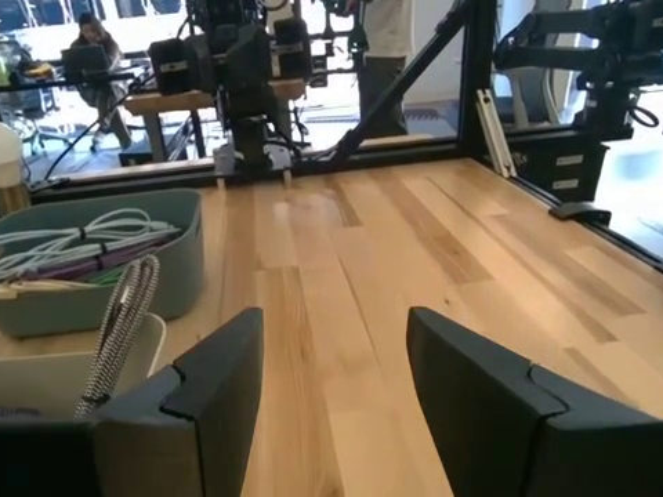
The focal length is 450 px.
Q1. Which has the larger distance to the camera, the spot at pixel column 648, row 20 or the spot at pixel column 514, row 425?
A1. spot at pixel column 648, row 20

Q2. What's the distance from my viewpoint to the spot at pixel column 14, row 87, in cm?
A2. 330.8

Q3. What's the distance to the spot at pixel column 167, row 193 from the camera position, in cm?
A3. 46.5

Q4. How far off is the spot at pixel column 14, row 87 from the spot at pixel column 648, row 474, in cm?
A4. 431.6

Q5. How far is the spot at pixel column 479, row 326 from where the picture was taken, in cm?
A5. 36.8

